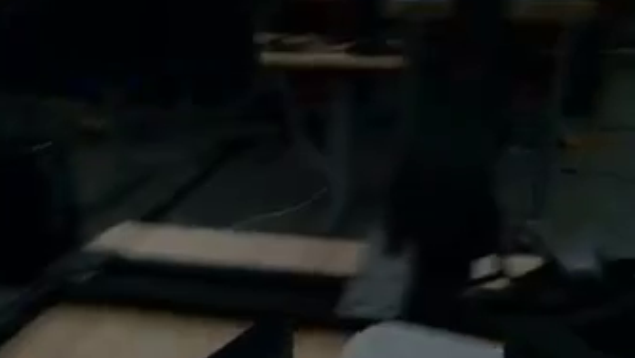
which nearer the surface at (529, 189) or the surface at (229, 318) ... The surface at (229, 318)
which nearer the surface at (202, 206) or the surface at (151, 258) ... The surface at (151, 258)
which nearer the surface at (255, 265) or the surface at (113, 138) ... The surface at (255, 265)
